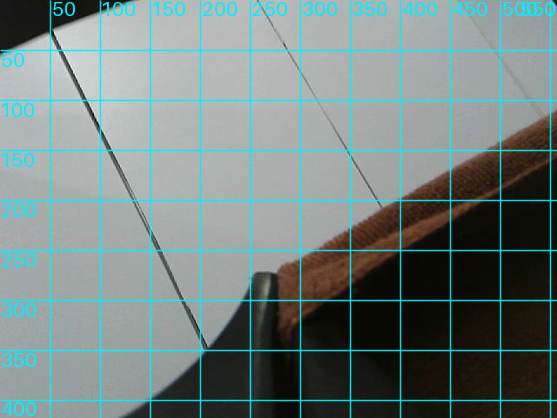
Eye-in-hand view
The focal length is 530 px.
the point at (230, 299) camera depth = 55.3 cm
